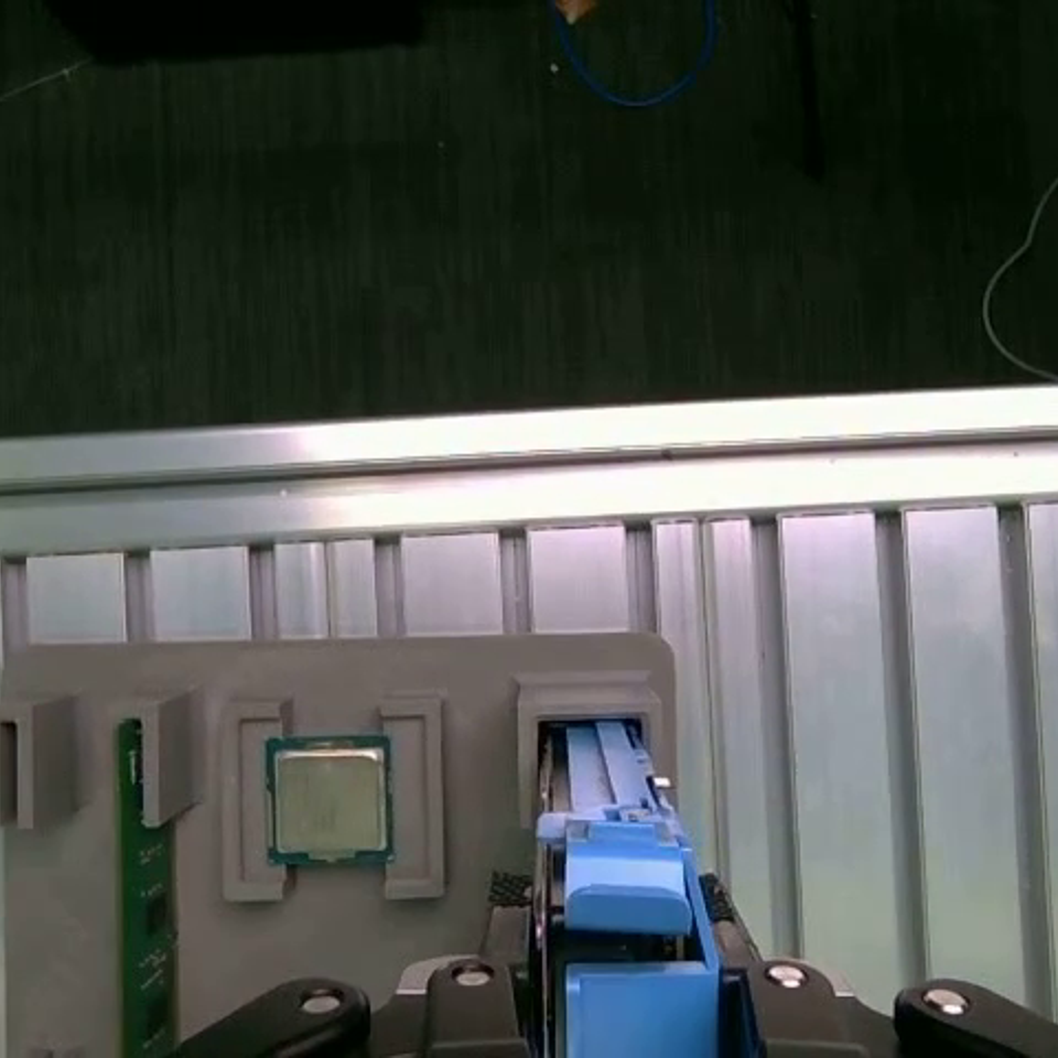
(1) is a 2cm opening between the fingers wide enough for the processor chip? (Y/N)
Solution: N
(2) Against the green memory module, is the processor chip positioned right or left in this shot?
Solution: Right
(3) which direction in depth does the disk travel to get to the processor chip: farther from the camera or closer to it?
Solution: Farther
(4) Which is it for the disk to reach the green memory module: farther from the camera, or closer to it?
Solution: Farther
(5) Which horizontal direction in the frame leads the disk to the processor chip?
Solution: Left
